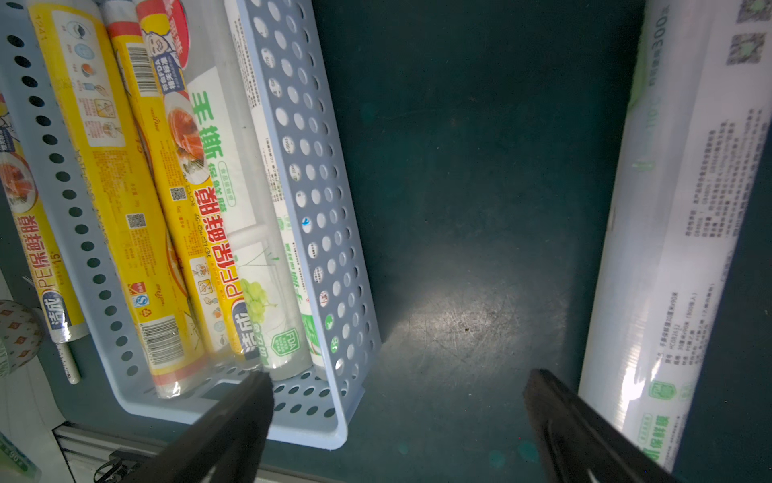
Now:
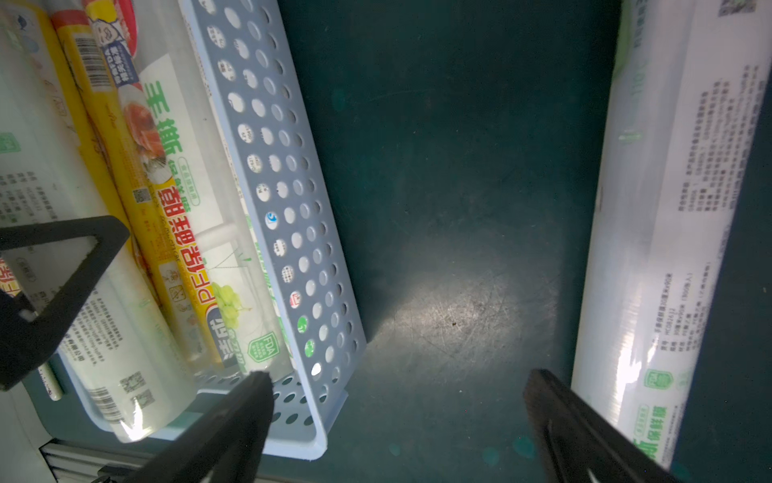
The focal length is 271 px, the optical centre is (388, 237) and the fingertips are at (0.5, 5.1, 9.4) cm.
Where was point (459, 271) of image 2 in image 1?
[474, 280]
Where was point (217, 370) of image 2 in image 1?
[238, 361]
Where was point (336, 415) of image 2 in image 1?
[354, 409]
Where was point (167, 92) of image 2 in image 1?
[212, 102]
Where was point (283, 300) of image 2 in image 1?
[315, 298]
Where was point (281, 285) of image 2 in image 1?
[313, 285]
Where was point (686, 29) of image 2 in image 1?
[697, 74]
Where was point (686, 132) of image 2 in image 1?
[694, 165]
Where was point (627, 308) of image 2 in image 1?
[635, 322]
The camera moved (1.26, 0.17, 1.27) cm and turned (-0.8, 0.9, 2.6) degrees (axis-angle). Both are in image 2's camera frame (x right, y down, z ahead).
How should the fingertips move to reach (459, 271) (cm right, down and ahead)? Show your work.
Match in image 1: (474, 280)
Lens distortion: small, but non-square pixels can throw off triangulation
Depth ≈ 19.9 cm
Right of the camera ≈ 5.2 cm
Down from the camera ≈ 2.3 cm
Offset = (right, down, depth) − fingertips = (5.2, 2.3, 19.9) − (0.5, 5.1, 9.4) = (4.7, -2.8, 10.5) cm
Between the fingers? no
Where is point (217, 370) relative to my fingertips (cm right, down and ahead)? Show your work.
Match in image 1: (238, 361)
Lens distortion: small
With the camera's turn undone = (238, 361) rotated by (0.8, -0.9, -2.6) degrees = (239, 364)
Disparity in x = 239 − 217 = 22 px
Pixels from centre = 239 − 388 = -149 px
Depth = (focal length × move right − pixels from centre × move ahead) / disparity = (271 × 1.26 − (-149) × 1.27) / 22 = (341.46 − (-189.23)) / 22 = 530.69 / 22 = 24.1 cm
Right of the camera ≈ -15.2 cm
Down from the camera ≈ 11.0 cm
Offset = (right, down, depth) − fingertips = (-15.2, 11.0, 24.1) − (0.5, 5.1, 9.4) = (-15.7, 5.9, 14.7) cm
Between the fingers? no
